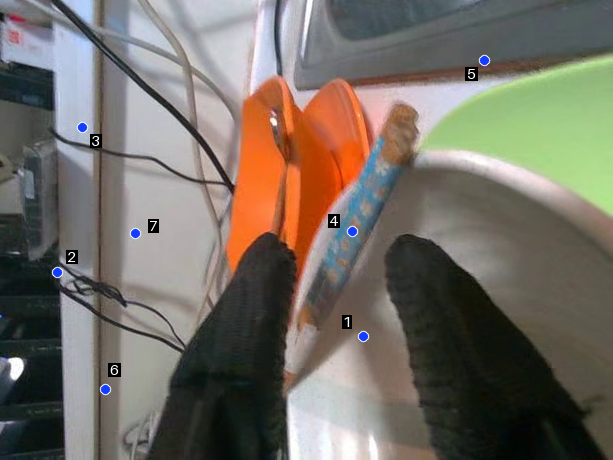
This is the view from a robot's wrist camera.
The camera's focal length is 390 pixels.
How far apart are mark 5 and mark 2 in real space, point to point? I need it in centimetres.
50.7
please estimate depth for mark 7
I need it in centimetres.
50.0
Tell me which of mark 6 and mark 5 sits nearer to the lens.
mark 5
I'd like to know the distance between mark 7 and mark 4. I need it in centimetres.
46.1
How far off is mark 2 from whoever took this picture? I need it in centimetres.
47.4
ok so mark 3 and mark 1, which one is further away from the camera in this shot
mark 3
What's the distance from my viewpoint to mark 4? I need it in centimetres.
10.4
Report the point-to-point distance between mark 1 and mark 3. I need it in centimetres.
40.1
